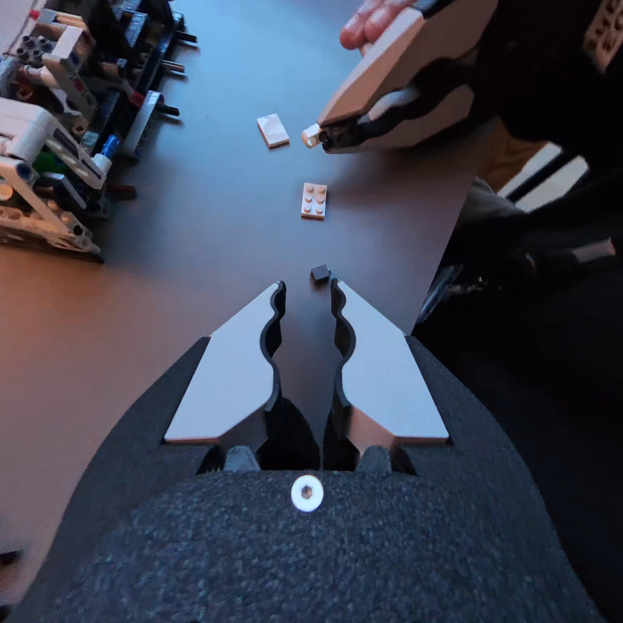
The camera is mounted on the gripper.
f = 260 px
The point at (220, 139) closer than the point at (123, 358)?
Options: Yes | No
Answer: No
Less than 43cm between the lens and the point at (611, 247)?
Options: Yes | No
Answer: Yes
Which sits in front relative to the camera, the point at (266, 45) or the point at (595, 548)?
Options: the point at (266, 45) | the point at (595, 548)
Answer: the point at (595, 548)
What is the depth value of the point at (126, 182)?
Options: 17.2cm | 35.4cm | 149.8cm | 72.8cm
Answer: 17.2cm
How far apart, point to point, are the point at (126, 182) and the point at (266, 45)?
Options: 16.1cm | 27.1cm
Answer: 16.1cm
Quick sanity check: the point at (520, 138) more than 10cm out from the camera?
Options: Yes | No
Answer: Yes
